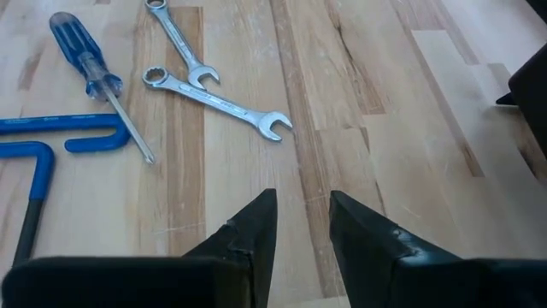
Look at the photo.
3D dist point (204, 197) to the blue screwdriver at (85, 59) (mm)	150
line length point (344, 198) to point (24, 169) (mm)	215
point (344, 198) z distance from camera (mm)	93
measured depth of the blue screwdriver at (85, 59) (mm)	219
